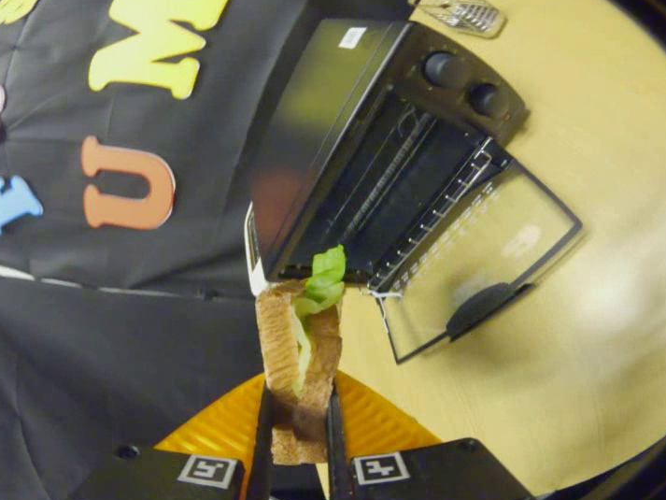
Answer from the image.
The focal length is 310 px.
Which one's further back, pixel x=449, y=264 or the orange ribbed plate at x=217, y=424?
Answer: Pixel x=449, y=264 lies farther out.
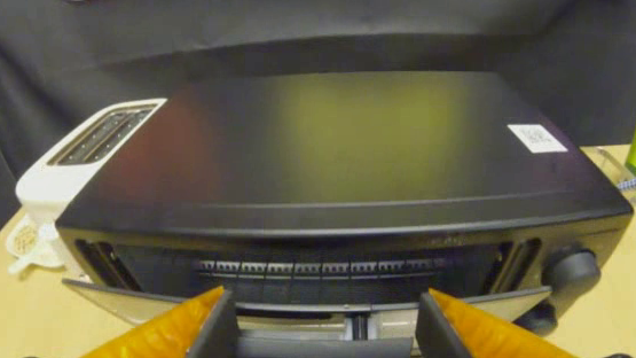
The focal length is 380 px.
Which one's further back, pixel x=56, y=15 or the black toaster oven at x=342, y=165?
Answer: Pixel x=56, y=15 lies farther out.
